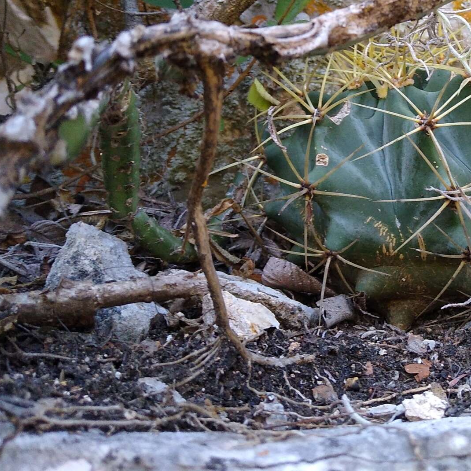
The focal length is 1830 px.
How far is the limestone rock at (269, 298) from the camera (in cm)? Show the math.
Edge pixels: (218, 276), (318, 322)
True size ≈ 4.4 cm
Apparent size = √((318 − 218)² + (322 − 276)²) = 110 px
Distance from the camera = focal length × true size ÷ apparent size = 1830 × 4.4 ÷ 110 = 73.2 cm
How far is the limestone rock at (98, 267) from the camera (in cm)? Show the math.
Edge pixels: (71, 225), (164, 312)
True size ≈ 5.0 cm
Apparent size = √((164 − 71)² + (312 − 225)²) = 127 px
Distance from the camera = focal length × true size ÷ apparent size = 1830 × 5.0 ÷ 127 = 72.0 cm
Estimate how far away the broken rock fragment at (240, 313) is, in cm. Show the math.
Edge pixels: (204, 295), (278, 327)
True size ≈ 3.1 cm
Apparent size = √((278 − 204)² + (327 − 295)²) = 81 px
Distance from the camera = focal length × true size ÷ apparent size = 1830 × 3.1 ÷ 81 = 70.0 cm
